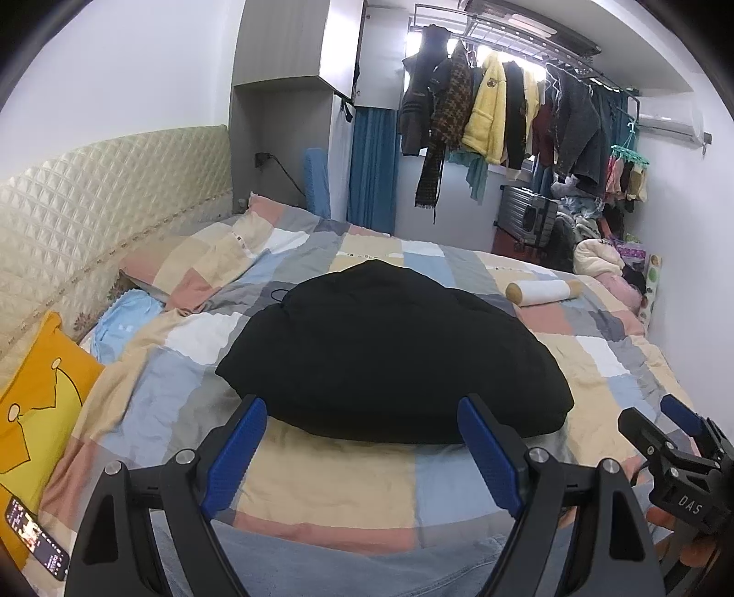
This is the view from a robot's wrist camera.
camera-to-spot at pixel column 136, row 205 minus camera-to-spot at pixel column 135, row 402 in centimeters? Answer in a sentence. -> Taking the spot at pixel column 135, row 402 as the reference, the spot at pixel column 136, row 205 is farther away by 26.8 cm.
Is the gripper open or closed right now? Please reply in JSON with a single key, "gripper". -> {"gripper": "open"}
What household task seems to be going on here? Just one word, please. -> Folding
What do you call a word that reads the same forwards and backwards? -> A palindrome
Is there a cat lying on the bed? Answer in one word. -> No
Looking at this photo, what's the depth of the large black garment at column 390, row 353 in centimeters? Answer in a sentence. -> The large black garment at column 390, row 353 has a depth from the camera of 36.7 cm.
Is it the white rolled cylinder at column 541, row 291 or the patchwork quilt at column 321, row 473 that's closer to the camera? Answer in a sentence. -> When the white rolled cylinder at column 541, row 291 and the patchwork quilt at column 321, row 473 are compared by distance to the camera, the closer is the patchwork quilt.
